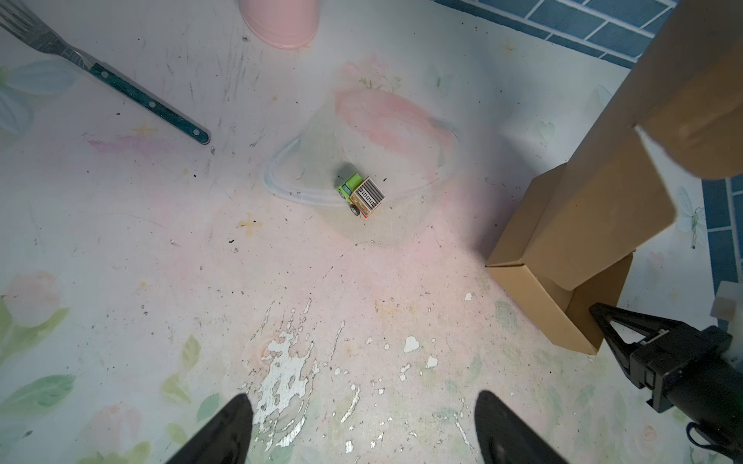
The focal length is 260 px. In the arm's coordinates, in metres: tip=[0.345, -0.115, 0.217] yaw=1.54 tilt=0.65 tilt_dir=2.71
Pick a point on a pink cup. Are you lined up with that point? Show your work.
Pink cup: at (285, 21)
Going straight down, the gripper lands at: (305, 325)
Offset right in the picture ≈ -0.032 m
Offset up in the picture ≈ 0.313 m
Picture right, in the arm's axes = (cos(yaw), sin(yaw)) = (cos(1.54), sin(1.54)) = (0.031, 1.000)
Picture up, in the arm's axes = (-sin(yaw), cos(yaw)) = (-1.000, 0.031)
Move = offset right × picture right + offset up × picture up = -0.032 × (0.031, 1.000) + 0.313 × (-1.000, 0.031) = (-0.314, -0.022) m
New position = tip + move = (0.345, -0.115) + (-0.314, -0.022) = (0.031, -0.137) m
Length of the move = √((-0.314)² + (-0.022)²) = 0.315 m
Lined up (within 0.02 m)? 0.315 ≥ 0.02, so no
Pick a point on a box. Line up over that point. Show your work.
Box: at (555, 308)
Going straight down, the gripper lands at: (305, 325)
Offset right in the picture ≈ 0.282 m
Offset up in the picture ≈ 0.016 m
Picture right, in the arm's axes = (cos(yaw), sin(yaw)) = (cos(1.54), sin(1.54)) = (0.031, 1.000)
Picture up, in the arm's axes = (-sin(yaw), cos(yaw)) = (-1.000, 0.031)
Move = offset right × picture right + offset up × picture up = 0.282 × (0.031, 1.000) + 0.016 × (-1.000, 0.031) = (-0.007, 0.282) m
New position = tip + move = (0.345, -0.115) + (-0.007, 0.282) = (0.338, 0.167) m
Length of the move = √((-0.007)² + 0.282²) = 0.282 m
Lined up to begin with (within 0.02 m)? 0.282 ≥ 0.02, so no
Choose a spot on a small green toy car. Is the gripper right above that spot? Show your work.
Small green toy car: at (360, 192)
Going straight down, the gripper lands at: (305, 325)
Offset right in the picture ≈ 0.053 m
Offset up in the picture ≈ 0.137 m
Picture right, in the arm's axes = (cos(yaw), sin(yaw)) = (cos(1.54), sin(1.54)) = (0.031, 1.000)
Picture up, in the arm's axes = (-sin(yaw), cos(yaw)) = (-1.000, 0.031)
Move = offset right × picture right + offset up × picture up = 0.053 × (0.031, 1.000) + 0.137 × (-1.000, 0.031) = (-0.135, 0.057) m
New position = tip + move = (0.345, -0.115) + (-0.135, 0.057) = (0.210, -0.058) m
Length of the move = √((-0.135)² + 0.057²) = 0.147 m
Lined up (within 0.02 m)? 0.147 ≥ 0.02, so no
